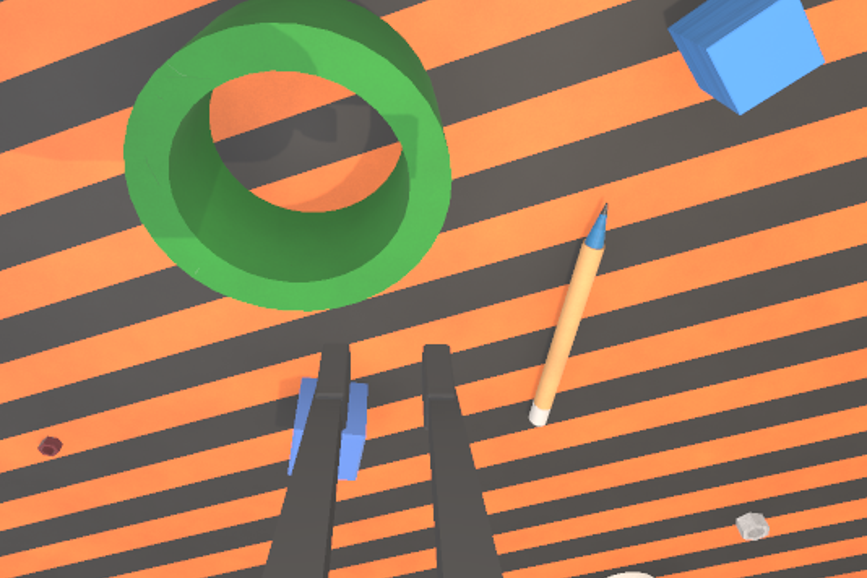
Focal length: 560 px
Which way, up or down in the wrist camera picture, should the jaws move so they point straight at the cube seen at 747,43? Answer in a sentence. Answer: To face the cube seen at 747,43 head-on, the arm should shift in its camera frame up.
How far left or right of the fingertips is the nut seen at 752,526 in cm? Answer in a sentence. Answer: Centering the tool tip on the nut seen at 752,526 calls for a sideways translation of 22.7cm to the right.
For the fingers to point straight at the surface at 304,64, how much horizontal and vertical travel is needed in cm? Answer in a sentence. Answer: For the TCP to aim directly at the surface at 304,64, the required in-plane correction is 2.3cm to the left and 5.3cm up.
If the end effector travels 16cm straight along where it's pointed, does it stop short of the roll of tape seen at 257,229? Answer: nope
Figure out the three-component gripper-frame offset to the nut seen at 49,445. [cm] Answer in a sentence. Answer: I can touch the nut seen at 49,445 with my fingertips by moving 18.5cm to the left, 16.5cm down and 10.5cm forward.
